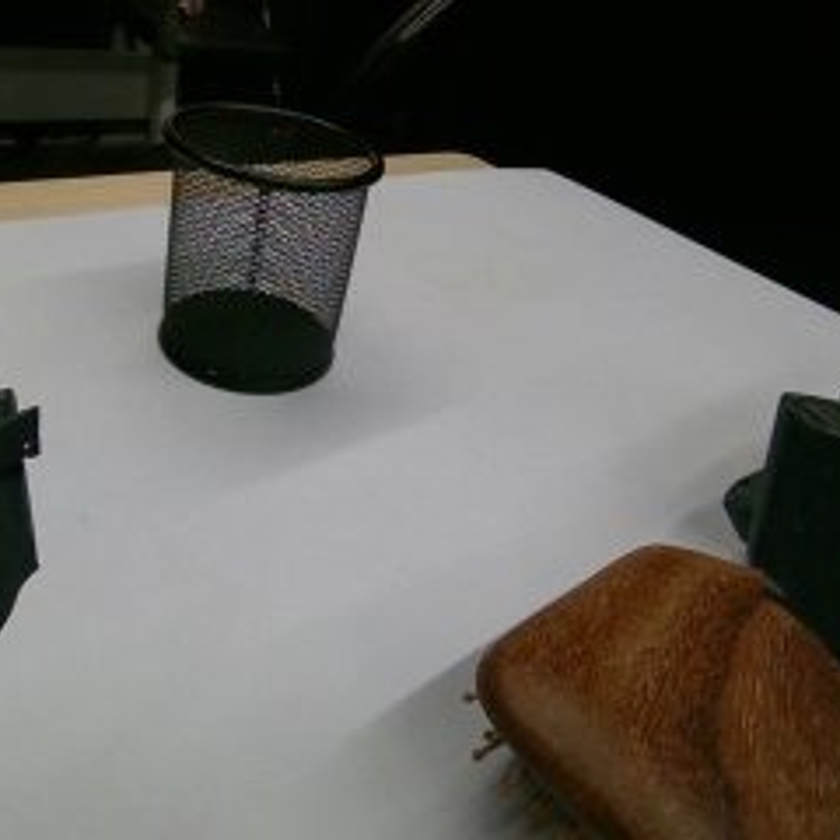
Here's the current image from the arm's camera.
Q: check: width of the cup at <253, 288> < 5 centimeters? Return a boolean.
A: false
